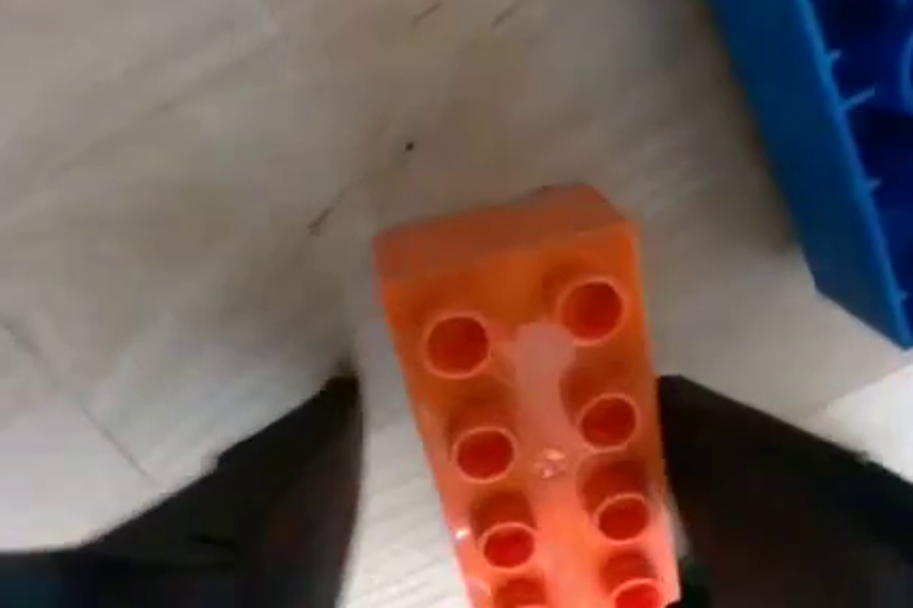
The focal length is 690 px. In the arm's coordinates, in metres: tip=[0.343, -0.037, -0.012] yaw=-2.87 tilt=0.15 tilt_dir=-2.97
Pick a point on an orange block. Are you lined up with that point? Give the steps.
Orange block: pixel (513, 293)
Going straight down, the gripper lands at: (507, 399)
Error right in the picture ≈ -0.006 m
Error up in the picture ≈ 0.028 m
Picture right, in the arm's axes = (cos(yaw), sin(yaw)) = (cos(-2.87), sin(-2.87)) = (-0.963, -0.268)
Picture up, in the arm's axes = (-sin(yaw), cos(yaw)) = (0.268, -0.963)
Move = error right × picture right + error up × picture up = -0.006 × (-0.963, -0.268) + 0.028 × (0.268, -0.963) = (0.013, -0.025) m
New position = tip + move = (0.343, -0.037) + (0.013, -0.025) = (0.356, -0.062) m
Length of the move = √(0.013² + (-0.025)²) = 0.028 m
Lined up (within 0.02 m)? 0.028 ≥ 0.02, so no
